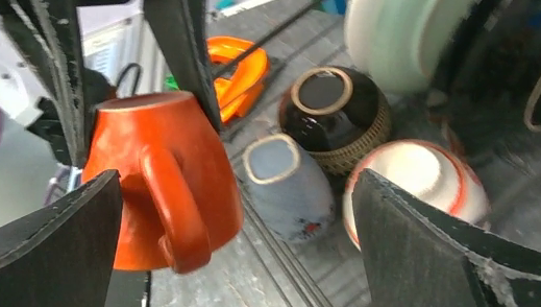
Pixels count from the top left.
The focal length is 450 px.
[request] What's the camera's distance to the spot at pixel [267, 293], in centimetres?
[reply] about 41.2cm
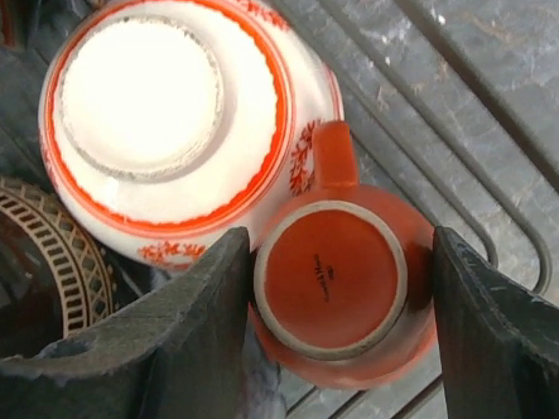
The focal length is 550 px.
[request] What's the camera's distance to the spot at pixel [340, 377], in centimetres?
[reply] about 13.4cm
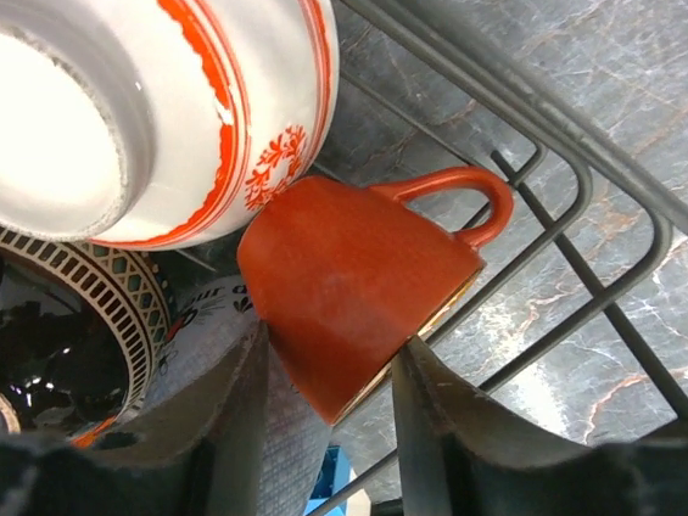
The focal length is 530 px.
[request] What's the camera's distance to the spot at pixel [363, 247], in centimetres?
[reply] about 12.7cm
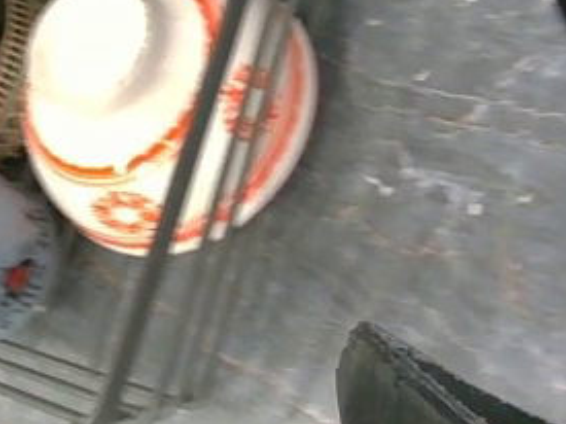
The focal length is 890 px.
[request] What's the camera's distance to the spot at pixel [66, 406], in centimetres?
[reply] about 35.1cm
